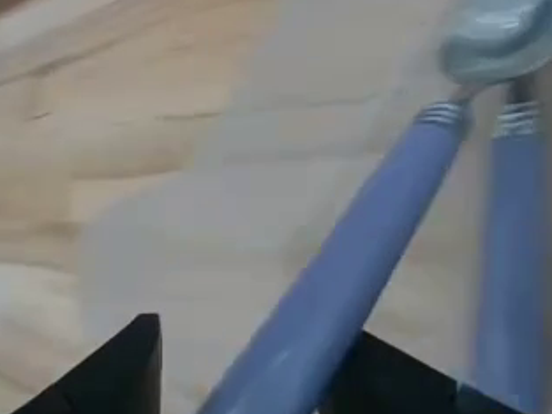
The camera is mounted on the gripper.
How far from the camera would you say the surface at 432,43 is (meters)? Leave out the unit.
0.188
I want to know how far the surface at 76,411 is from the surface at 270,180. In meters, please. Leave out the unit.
0.161
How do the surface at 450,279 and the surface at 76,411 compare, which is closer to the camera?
surface at 76,411
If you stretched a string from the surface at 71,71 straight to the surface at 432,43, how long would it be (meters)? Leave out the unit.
0.202
